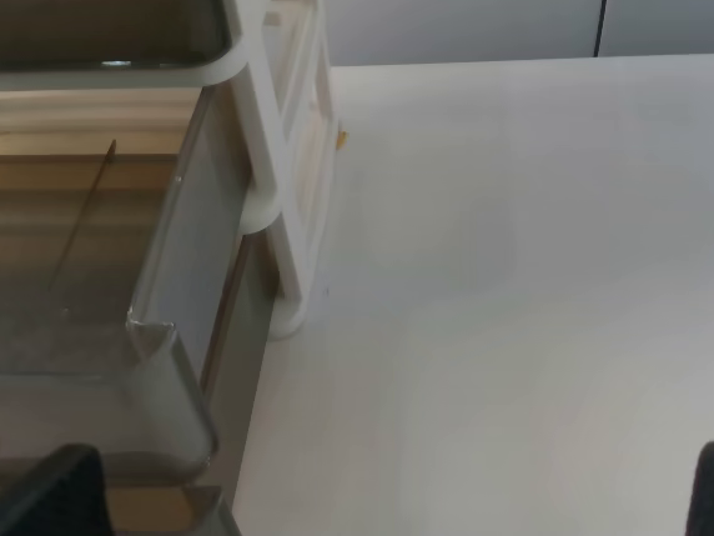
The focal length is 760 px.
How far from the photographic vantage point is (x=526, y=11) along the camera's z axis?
706 millimetres

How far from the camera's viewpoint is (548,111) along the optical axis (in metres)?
0.588

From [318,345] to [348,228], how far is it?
0.098m

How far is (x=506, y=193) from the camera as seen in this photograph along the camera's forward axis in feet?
1.754

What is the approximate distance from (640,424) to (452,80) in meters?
0.325

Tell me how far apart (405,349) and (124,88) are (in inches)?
8.57

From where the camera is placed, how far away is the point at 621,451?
40.3cm

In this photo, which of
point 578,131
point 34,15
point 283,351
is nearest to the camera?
point 34,15

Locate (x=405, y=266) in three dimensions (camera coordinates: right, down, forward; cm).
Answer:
(3.1, -0.1, 49.6)

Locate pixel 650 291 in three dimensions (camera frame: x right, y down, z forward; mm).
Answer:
(182, 15, 470)

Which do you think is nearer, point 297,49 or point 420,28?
point 297,49

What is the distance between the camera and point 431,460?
16.03 inches

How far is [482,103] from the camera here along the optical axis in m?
0.601

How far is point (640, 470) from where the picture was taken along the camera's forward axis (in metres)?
0.396

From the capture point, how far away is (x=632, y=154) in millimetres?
552

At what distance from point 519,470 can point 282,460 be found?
0.127 m

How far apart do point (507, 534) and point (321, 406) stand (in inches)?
4.78

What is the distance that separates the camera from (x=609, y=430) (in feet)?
1.350

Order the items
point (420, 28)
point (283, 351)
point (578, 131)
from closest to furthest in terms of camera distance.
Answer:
point (283, 351) → point (578, 131) → point (420, 28)

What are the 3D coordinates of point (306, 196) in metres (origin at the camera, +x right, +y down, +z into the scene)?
(-0.032, -0.045, 0.485)

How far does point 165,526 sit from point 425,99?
416mm

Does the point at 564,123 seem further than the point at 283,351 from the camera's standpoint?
Yes

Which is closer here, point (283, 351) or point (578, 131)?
point (283, 351)
